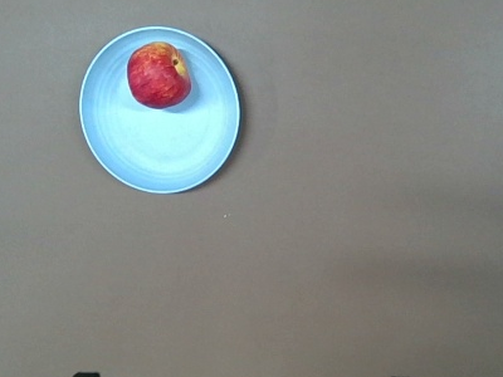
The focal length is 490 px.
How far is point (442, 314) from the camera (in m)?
0.652
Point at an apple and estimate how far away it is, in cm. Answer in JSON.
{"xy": [157, 76], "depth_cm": 50.4}
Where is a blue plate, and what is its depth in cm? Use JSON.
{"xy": [166, 145], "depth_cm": 61.9}
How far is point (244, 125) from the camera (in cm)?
61.5
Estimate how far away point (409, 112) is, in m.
0.598
